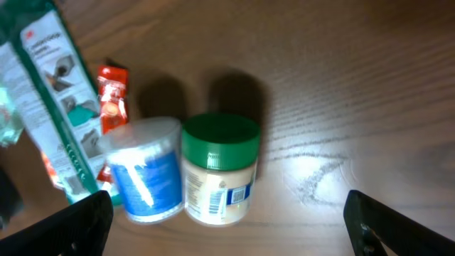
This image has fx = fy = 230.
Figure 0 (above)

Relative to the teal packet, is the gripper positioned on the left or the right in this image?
right
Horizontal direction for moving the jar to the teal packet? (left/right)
left
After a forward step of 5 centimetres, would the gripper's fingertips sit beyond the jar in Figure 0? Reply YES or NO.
NO
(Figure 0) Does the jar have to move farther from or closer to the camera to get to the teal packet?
farther
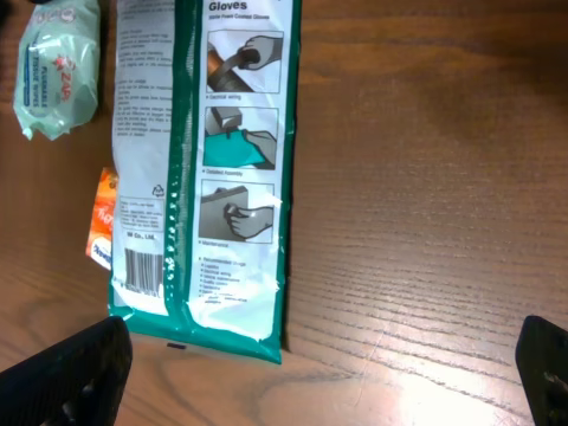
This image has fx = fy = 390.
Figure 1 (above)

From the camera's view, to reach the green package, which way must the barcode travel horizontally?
left
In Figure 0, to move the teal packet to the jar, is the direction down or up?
down
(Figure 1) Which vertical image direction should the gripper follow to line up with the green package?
up
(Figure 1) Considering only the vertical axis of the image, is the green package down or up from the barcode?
up
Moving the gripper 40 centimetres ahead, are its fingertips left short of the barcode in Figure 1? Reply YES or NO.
NO
